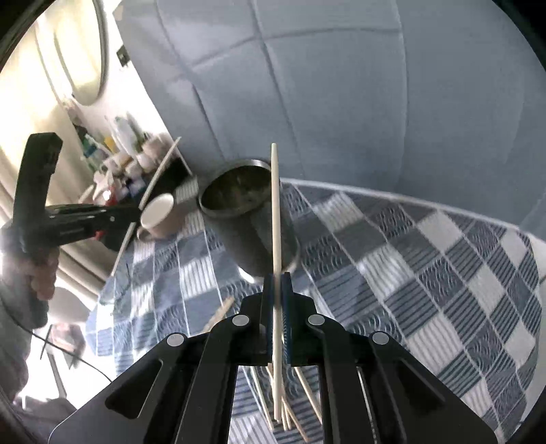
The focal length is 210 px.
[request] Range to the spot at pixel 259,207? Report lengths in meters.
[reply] The spot at pixel 259,207 sits about 0.225 meters away.
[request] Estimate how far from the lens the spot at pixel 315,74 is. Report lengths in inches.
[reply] The camera is 10.1 inches from the spot at pixel 315,74.
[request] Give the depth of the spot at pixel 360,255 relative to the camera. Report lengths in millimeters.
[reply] 326 millimeters, roughly.
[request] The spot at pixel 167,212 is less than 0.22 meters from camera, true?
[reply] Nope
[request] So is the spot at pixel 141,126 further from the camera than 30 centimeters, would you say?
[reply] Yep
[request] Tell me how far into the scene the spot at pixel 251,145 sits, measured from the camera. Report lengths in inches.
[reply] It's roughly 17.4 inches from the lens.
